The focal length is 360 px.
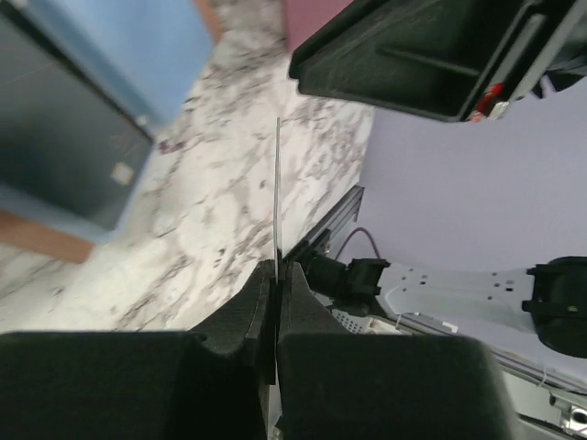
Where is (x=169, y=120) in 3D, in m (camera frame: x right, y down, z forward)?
(-0.070, -0.057, 0.196)

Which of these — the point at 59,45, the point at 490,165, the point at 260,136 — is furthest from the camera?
the point at 490,165

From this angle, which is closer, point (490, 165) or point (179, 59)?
point (179, 59)

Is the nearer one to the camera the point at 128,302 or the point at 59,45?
the point at 59,45

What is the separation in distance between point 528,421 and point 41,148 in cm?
107.0

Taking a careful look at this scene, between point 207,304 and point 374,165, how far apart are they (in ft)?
1.82

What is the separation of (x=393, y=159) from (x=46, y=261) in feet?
2.30

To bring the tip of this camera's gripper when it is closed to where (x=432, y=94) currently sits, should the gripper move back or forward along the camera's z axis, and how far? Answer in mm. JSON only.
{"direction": "forward", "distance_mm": 21}

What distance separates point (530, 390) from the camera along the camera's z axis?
83.3 cm

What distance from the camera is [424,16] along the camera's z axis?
0.471 feet

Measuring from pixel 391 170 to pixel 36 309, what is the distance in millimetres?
711

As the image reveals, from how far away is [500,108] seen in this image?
0.17m

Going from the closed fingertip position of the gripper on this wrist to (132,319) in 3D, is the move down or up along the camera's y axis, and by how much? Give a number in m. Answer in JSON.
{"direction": "down", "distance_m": 0.047}

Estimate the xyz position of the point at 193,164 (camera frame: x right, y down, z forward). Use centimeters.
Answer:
(-7.2, -4.2, 25.2)

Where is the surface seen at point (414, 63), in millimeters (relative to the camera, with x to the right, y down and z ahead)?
(52, -71, 157)

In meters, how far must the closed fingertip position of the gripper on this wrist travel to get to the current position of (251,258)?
0.26

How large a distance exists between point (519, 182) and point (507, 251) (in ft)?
0.50

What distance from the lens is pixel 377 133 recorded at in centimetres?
75.4

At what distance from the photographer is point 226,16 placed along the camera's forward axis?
0.755 feet

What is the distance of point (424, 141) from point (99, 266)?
67.3 cm

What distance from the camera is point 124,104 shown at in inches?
6.56

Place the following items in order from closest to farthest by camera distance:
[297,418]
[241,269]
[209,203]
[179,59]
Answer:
[297,418] < [179,59] < [209,203] < [241,269]

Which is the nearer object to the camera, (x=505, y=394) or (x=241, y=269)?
(x=505, y=394)

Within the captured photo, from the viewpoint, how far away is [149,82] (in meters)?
0.18

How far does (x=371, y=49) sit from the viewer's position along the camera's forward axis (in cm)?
14.7

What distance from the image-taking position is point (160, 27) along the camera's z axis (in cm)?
17.3

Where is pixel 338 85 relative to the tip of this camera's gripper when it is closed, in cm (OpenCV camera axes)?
(2.5, -7.8, 0.5)
